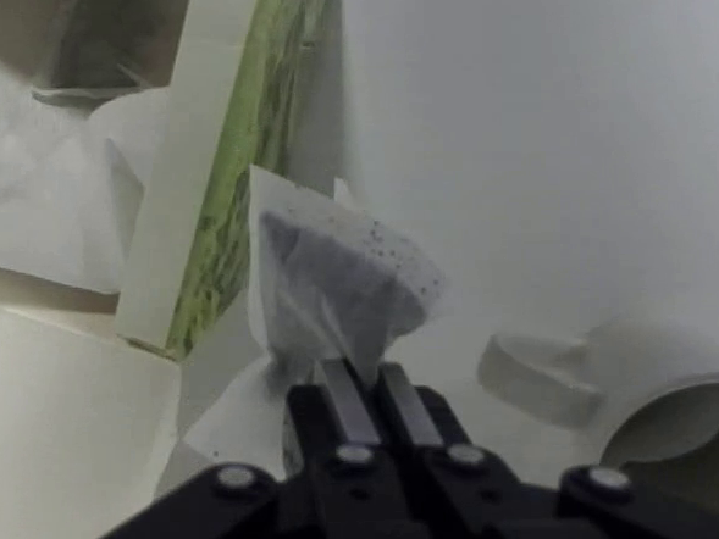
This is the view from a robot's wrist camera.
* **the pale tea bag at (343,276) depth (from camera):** 16.5 centimetres
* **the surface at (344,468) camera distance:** 12.6 centimetres
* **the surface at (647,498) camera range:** 12.6 centimetres
